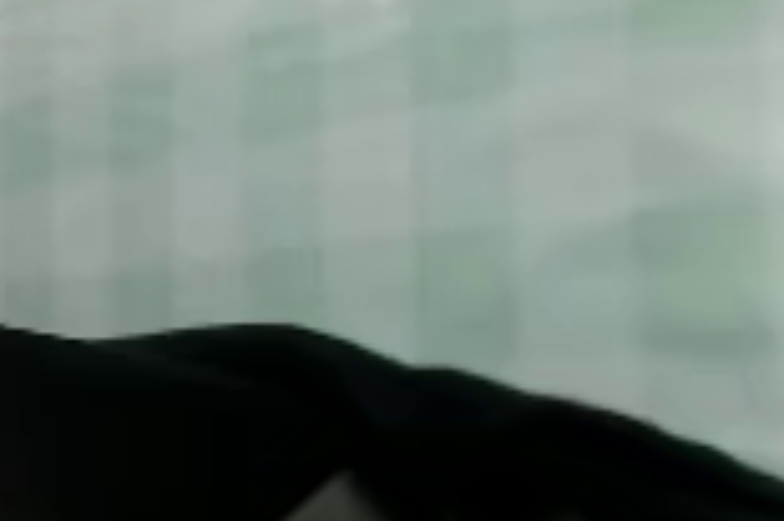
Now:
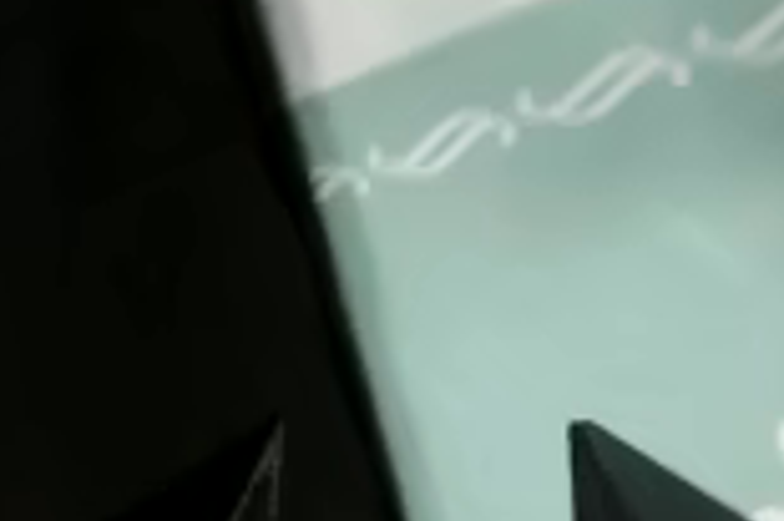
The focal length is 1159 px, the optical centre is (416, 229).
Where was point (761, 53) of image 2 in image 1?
out of view
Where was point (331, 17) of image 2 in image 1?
out of view
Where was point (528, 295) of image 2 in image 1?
out of view
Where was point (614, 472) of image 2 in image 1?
on the gripper
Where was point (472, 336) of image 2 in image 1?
out of view
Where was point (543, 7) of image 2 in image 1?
out of view
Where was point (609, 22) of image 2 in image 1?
out of view
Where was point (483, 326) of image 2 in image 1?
out of view
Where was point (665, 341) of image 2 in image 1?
out of view
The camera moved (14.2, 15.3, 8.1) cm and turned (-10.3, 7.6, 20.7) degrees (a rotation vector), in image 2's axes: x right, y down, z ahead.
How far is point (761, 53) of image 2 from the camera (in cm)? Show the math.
Same point in image 1: out of view, so can't triangulate
Depth ≈ 19.8 cm
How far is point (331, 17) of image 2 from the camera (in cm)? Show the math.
Same point in image 1: out of view, so can't triangulate
Depth ≈ 23.5 cm
